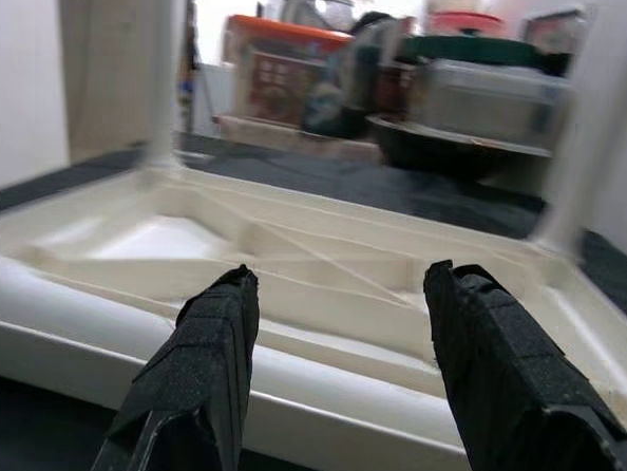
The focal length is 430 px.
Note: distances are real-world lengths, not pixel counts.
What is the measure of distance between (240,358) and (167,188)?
0.402 meters

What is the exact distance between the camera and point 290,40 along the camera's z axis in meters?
1.147

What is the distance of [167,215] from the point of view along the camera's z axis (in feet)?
1.442

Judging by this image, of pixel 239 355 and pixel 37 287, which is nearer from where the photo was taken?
pixel 239 355

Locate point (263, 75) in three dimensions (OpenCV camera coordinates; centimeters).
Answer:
(-14.0, -44.7, 118.8)

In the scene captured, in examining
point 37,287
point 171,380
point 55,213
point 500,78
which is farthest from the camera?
point 500,78

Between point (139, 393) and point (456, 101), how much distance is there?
892 mm

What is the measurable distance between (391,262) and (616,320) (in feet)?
0.579

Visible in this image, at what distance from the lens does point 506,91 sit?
83.4cm

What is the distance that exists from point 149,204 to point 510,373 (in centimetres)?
41.9

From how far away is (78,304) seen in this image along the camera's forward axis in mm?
204

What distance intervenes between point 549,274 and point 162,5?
472 mm

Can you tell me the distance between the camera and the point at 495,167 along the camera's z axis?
89.4cm

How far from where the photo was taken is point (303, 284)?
0.288m

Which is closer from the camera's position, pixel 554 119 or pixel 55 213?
pixel 55 213

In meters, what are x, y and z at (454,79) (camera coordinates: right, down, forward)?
(0.275, -0.304, 0.833)

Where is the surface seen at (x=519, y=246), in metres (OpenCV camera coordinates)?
(0.218, 0.012, 0.452)

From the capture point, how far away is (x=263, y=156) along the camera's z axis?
2.601ft

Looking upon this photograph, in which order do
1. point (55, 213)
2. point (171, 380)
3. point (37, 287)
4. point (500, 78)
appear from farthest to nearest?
point (500, 78), point (55, 213), point (37, 287), point (171, 380)

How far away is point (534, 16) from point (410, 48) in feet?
1.088

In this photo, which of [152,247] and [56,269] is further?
[152,247]

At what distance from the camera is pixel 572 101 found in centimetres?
82.9

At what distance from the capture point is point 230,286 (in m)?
0.094
